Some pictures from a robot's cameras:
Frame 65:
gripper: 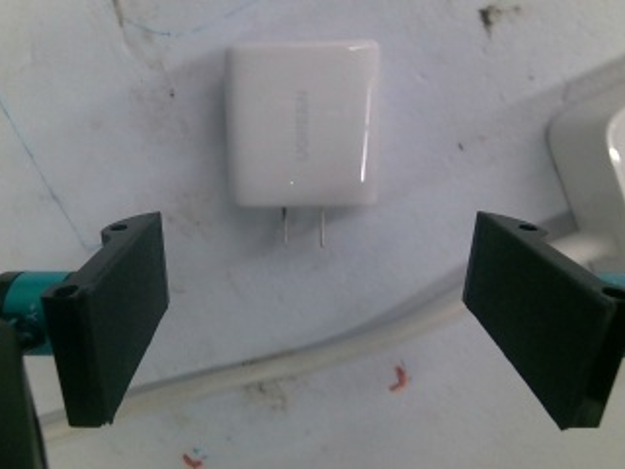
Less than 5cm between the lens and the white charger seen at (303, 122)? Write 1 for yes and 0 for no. 0
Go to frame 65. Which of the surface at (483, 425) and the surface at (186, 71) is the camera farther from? the surface at (483, 425)
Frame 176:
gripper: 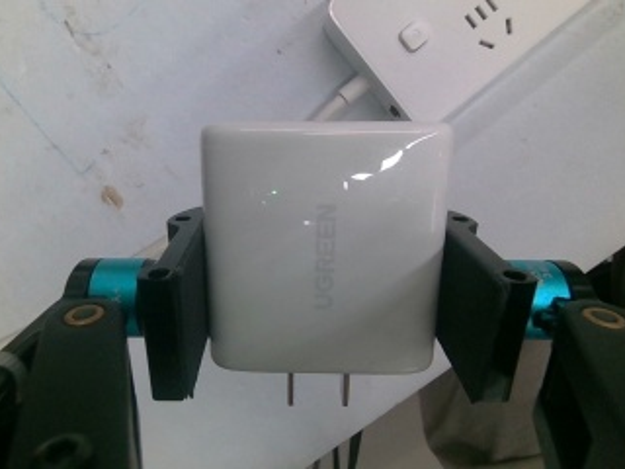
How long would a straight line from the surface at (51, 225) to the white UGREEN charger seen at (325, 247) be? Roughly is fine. ~24cm
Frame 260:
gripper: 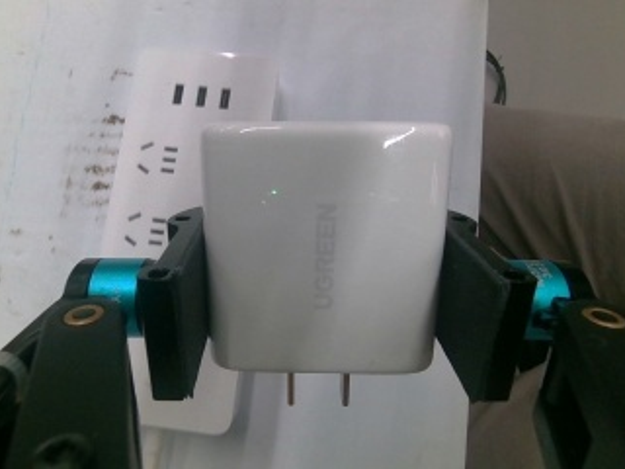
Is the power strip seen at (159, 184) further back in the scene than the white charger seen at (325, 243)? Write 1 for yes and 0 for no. 1
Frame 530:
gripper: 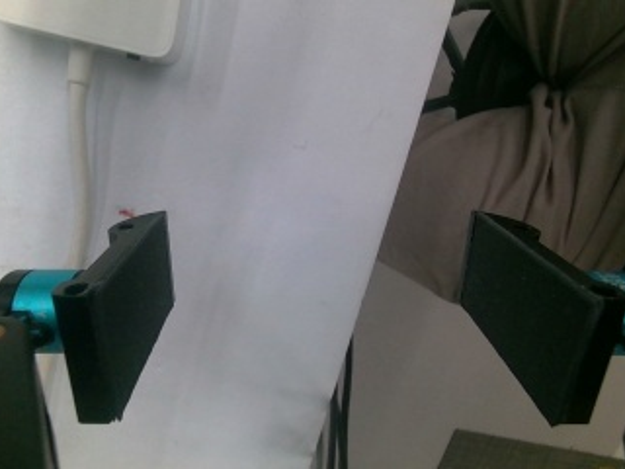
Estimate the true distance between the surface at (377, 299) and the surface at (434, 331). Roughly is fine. ~17cm
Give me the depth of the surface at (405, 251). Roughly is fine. ~46cm
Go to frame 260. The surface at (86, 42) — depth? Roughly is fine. ~27cm
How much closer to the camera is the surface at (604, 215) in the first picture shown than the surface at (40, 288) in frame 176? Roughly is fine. 12cm
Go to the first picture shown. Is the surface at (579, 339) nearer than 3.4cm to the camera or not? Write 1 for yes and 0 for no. 0
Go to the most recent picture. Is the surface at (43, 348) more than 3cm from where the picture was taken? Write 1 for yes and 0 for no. 1
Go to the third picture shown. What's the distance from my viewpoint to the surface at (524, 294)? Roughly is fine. ~8cm
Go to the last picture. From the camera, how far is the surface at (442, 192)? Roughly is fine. ~42cm
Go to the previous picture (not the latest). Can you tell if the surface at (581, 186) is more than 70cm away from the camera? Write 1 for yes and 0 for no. 0
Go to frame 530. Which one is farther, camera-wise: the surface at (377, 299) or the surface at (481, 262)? the surface at (377, 299)
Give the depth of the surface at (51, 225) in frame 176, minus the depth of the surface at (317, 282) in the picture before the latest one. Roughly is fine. 16cm
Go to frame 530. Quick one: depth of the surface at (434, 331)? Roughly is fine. ~104cm
